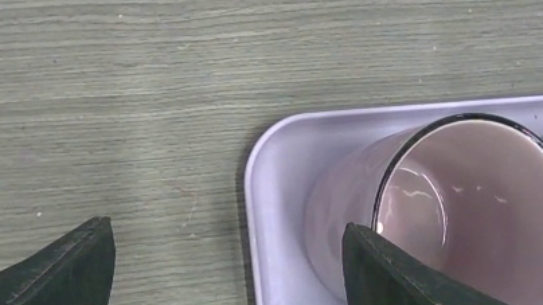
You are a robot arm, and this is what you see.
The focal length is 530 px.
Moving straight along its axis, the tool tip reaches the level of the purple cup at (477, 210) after 5.9 centimetres.
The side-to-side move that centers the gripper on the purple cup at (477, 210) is 11.5 centimetres to the right.
